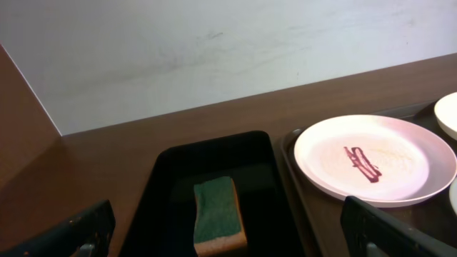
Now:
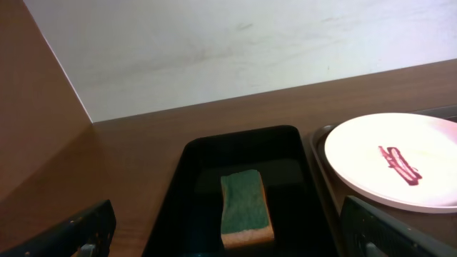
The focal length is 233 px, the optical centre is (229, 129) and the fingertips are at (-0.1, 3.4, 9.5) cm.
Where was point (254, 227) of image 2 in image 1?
[226, 234]
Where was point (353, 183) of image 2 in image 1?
[321, 184]
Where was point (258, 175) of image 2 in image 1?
[230, 181]
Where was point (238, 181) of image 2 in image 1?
[211, 189]
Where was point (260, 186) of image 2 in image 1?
[233, 192]
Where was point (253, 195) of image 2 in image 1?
[225, 202]
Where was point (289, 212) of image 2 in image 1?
[261, 216]
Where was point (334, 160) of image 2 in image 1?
[303, 163]
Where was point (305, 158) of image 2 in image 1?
[275, 163]
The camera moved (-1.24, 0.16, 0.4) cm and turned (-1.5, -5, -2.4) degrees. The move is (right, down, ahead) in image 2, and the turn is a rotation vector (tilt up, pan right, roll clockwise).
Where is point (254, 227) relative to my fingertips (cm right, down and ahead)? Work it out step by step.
In image 1: (226, 234)
Lens distortion: small
Without the rotation = (226, 234) rotated by (1.5, 5, 2.4) degrees = (242, 227)
Disparity in x = 242 - 254 = -12 px
Pixels from centre = 242 - 229 = 13 px
Depth = (focal length * move right - pixels from centre * move ahead) / disparity = (233 * (-1.24) - 13 * 0.4) / (-12) = (-288.92 - 5.2) / (-12) = -294.12 / (-12) = 24.5 cm
Right of the camera = (x - centre x) * depth / focal length = (254 - 229) * 24.5 / 233 = 2.6 cm
Down from the camera = (y - centre y) * depth / focal length = (227 - 129) * 24.5 / 233 = 10.3 cm
Offset = (right, down, depth) - fingertips = (2.6, 10.3, 24.5) - (-0.1, 3.4, 9.5) = (2.7, 6.9, 15.0) cm
If I closed now, would that point be between the fingertips? no
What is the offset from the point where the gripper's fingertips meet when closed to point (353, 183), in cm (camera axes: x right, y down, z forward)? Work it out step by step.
In image 1: (321, 184)
Lens distortion: small, but there's too little parallax to triangulate reliably
Depth ~ 27.8 cm
Right of the camera ~ 15.0 cm
Down from the camera ~ 6.5 cm
Offset = (right, down, depth) - fingertips = (15.0, 6.5, 27.8) - (-0.1, 3.4, 9.5) = (15.1, 3.1, 18.3) cm
If I closed now, would that point be between the fingertips? no
